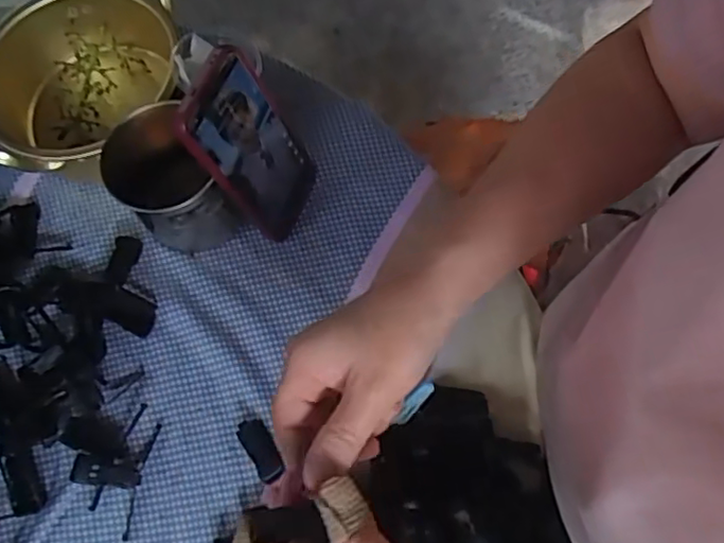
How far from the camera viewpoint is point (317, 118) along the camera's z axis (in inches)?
23.40

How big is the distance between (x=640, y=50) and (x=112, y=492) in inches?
18.33

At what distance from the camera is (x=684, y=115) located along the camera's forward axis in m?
0.382

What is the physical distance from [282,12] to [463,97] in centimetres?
50.6

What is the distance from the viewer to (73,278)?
55.4 centimetres

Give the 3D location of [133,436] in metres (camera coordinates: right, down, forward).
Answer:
(-0.178, 0.128, 0.511)

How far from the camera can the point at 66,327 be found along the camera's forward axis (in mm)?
548

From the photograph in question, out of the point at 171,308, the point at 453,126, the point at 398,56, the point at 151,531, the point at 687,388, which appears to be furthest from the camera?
the point at 398,56

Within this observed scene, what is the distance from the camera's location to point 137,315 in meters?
0.538

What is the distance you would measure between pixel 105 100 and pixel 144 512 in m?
0.376

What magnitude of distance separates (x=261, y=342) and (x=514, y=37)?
1.331m

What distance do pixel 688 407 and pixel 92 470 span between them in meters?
0.413

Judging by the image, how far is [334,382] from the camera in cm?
31.4

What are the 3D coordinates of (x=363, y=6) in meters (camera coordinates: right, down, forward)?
(0.002, -0.683, 1.710)

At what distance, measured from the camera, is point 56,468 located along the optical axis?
1.646 ft

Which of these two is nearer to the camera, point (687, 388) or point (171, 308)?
point (687, 388)

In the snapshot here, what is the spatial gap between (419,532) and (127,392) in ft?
0.845

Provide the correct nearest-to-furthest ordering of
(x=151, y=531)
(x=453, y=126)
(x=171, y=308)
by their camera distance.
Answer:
(x=151, y=531)
(x=171, y=308)
(x=453, y=126)

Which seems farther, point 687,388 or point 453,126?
point 453,126

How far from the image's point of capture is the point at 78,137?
1.938ft

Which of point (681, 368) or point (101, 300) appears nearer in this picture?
point (681, 368)

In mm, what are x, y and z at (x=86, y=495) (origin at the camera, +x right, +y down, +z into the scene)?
(-208, 169, 497)

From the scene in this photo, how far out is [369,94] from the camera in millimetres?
1515
